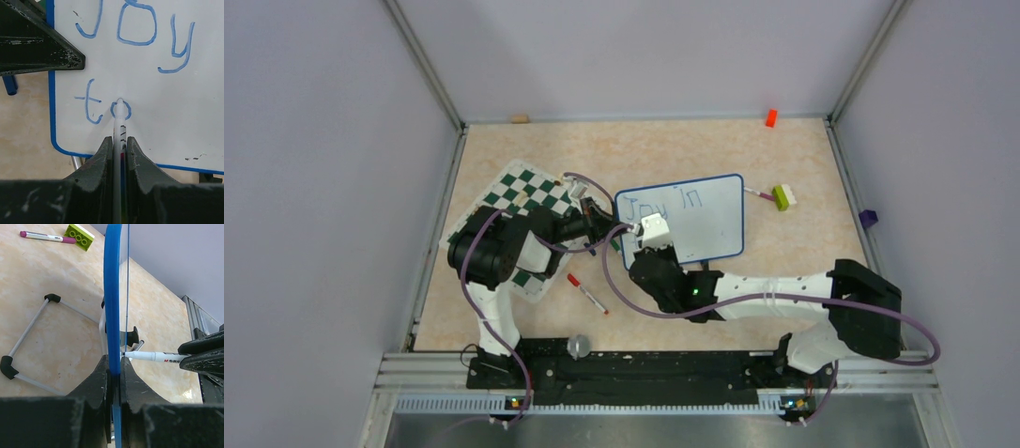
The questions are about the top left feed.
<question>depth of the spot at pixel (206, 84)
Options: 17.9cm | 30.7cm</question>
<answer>17.9cm</answer>
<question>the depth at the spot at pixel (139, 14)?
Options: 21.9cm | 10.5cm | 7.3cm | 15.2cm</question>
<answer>15.2cm</answer>
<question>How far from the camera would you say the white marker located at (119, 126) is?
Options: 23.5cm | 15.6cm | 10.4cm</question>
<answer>15.6cm</answer>
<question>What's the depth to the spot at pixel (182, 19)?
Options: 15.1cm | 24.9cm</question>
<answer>15.1cm</answer>
